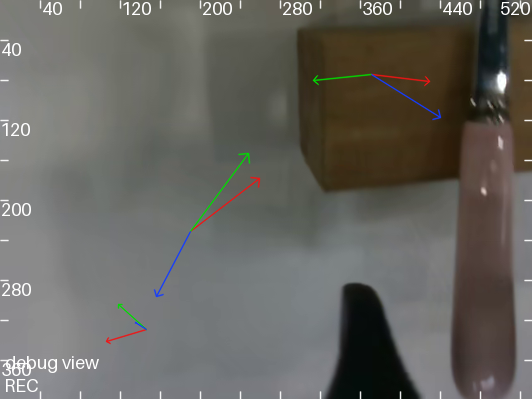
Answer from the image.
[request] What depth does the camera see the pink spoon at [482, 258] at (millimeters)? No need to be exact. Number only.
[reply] 102
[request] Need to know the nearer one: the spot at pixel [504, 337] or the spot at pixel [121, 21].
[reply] spot at pixel [504, 337]
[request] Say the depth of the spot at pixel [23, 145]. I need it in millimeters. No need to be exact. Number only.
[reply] 132
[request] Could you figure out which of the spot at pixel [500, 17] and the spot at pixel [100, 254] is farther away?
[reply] spot at pixel [100, 254]
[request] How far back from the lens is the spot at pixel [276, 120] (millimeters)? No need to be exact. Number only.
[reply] 137
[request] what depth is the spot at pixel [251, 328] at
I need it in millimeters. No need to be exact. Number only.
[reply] 161
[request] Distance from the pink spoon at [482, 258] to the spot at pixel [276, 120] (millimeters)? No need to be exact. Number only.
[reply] 63
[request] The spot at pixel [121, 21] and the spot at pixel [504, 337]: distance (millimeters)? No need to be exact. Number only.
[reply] 111
